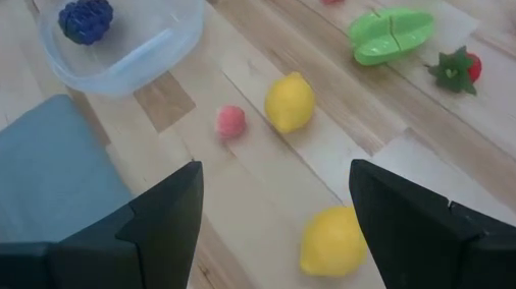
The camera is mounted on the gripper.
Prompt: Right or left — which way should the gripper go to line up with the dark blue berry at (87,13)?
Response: left

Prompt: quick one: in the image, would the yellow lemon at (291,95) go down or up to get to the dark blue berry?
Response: up

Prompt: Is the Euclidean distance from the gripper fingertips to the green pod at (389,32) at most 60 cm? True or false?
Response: true

